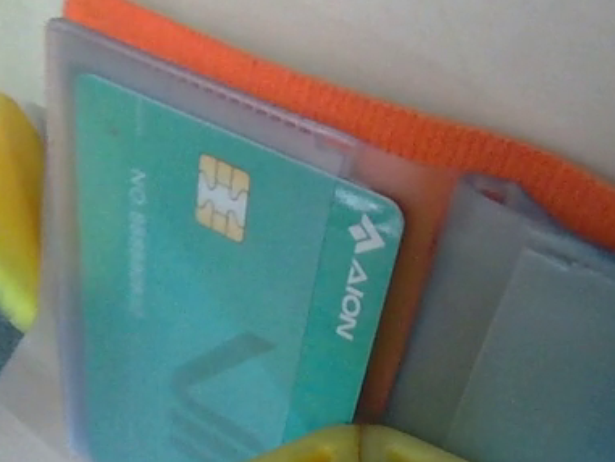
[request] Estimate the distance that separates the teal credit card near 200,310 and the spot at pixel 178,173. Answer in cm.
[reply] around 2.4 centimetres
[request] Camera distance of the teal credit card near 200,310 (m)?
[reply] around 0.106 metres
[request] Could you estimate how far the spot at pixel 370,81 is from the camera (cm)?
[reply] around 8.0 centimetres
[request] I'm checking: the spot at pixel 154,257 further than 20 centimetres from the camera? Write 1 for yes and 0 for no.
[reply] 0
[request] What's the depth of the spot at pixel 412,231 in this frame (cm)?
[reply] around 8.0 centimetres
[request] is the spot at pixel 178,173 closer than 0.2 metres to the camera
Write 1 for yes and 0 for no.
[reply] 1
